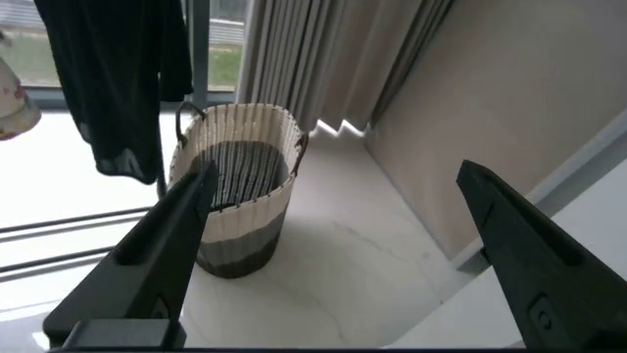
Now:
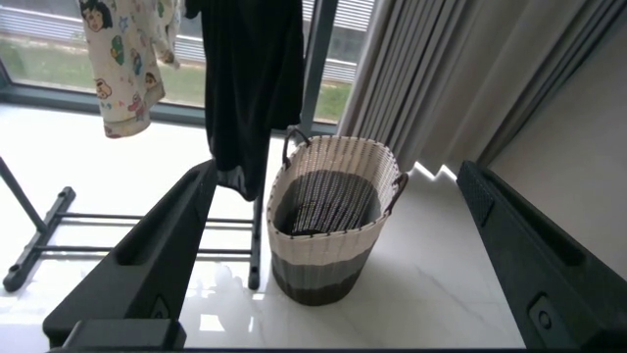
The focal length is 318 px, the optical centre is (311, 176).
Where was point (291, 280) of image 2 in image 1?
[210, 259]
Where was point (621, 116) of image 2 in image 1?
[479, 59]
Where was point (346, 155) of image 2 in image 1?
[246, 123]
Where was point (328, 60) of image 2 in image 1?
[213, 20]
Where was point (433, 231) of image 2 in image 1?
[342, 184]
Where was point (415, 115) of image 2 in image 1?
[311, 73]
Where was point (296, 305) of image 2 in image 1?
[221, 281]
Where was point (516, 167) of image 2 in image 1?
[406, 113]
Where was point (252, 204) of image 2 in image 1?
[154, 187]
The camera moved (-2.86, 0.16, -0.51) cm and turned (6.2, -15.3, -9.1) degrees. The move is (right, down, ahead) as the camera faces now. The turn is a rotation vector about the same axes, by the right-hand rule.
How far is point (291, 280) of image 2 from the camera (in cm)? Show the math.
Same point in image 1: (210, 259)
Lens distortion: small
Corrected for the turn = (210, 259) rotated by (-6.2, 15.3, 9.1) degrees = (282, 281)
Disparity in x = 282 − 291 = -9 px, too small to triangulate
Estimated depth ≈ 96.8 cm
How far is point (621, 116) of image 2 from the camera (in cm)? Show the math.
Same point in image 1: (479, 59)
Lens distortion: too large to triangulate
Estimated depth ≈ 114.9 cm
